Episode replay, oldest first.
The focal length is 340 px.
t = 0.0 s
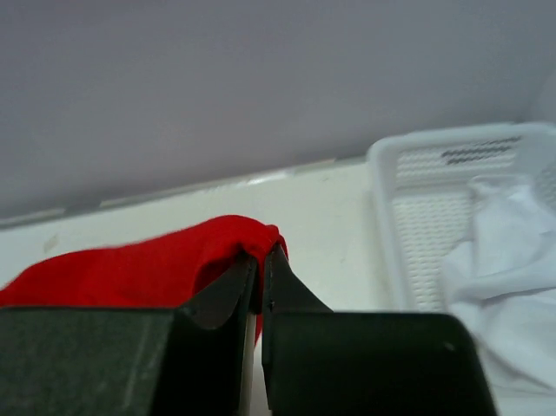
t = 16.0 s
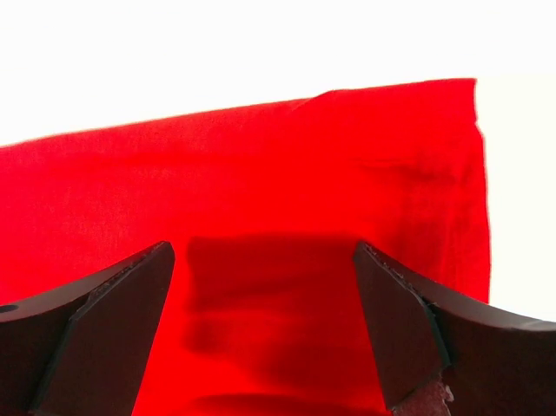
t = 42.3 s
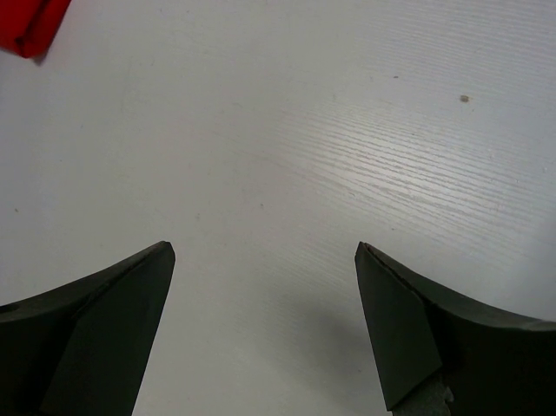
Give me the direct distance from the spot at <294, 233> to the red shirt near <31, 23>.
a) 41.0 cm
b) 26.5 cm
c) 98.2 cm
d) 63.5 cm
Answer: a)
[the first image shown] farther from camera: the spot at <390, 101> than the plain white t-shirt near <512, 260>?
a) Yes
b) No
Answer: a)
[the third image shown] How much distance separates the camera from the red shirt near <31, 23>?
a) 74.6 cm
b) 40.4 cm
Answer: b)
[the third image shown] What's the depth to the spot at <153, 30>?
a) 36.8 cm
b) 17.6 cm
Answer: a)
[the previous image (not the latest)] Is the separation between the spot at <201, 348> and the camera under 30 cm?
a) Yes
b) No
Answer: a)
